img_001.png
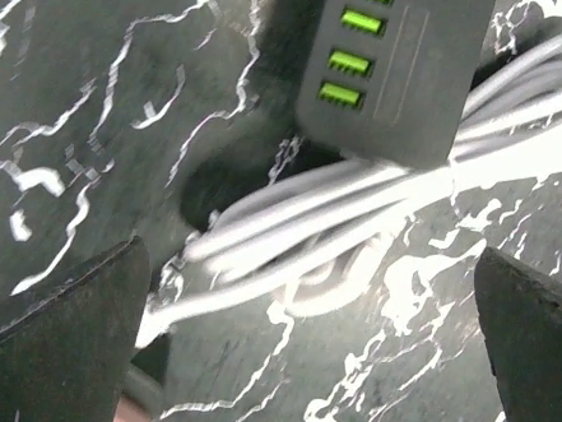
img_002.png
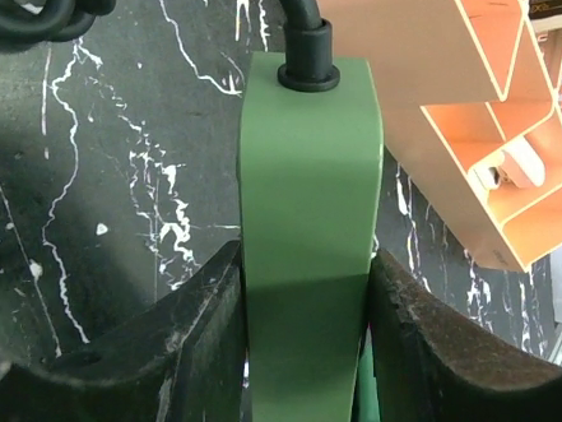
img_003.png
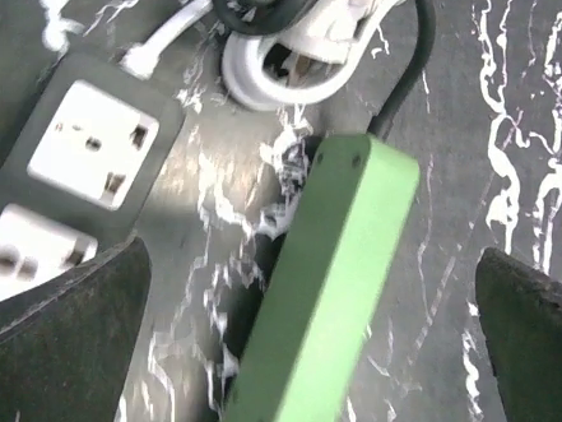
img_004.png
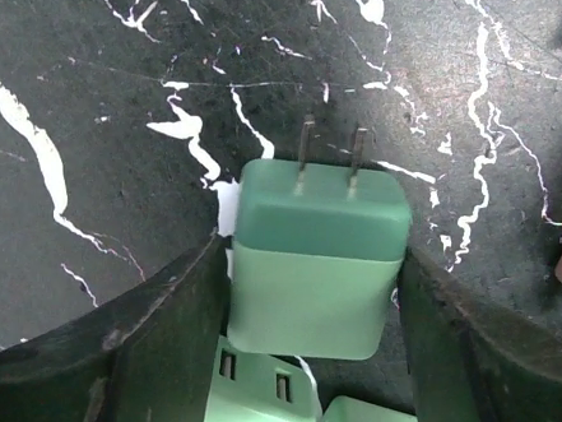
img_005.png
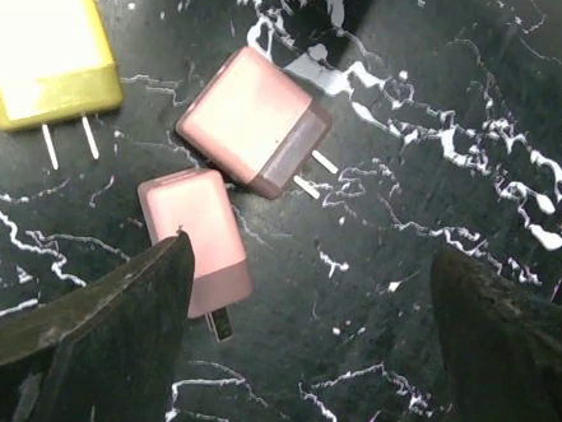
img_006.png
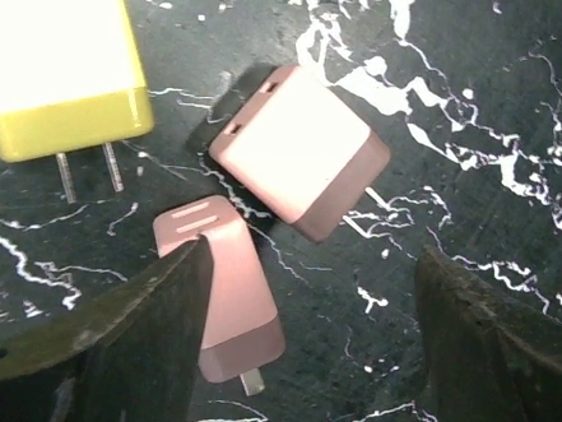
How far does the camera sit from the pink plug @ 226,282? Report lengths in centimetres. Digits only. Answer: 15.9
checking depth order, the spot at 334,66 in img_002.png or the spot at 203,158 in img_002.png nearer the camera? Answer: spot at 334,66 in img_002.png
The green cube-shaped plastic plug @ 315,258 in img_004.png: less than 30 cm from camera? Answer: yes
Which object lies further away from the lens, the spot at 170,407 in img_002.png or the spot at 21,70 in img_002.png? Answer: spot at 21,70 in img_002.png
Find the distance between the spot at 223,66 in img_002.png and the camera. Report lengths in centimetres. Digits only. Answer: 24.5
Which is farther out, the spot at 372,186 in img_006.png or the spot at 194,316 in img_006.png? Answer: spot at 372,186 in img_006.png
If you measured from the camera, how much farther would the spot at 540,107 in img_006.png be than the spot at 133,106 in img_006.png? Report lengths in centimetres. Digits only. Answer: 7.7
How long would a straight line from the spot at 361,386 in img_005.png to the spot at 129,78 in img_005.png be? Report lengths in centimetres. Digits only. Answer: 17.2
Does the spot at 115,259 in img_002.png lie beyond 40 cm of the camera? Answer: no
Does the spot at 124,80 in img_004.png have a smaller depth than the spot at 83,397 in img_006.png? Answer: no
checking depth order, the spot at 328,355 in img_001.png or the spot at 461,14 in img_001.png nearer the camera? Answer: spot at 461,14 in img_001.png
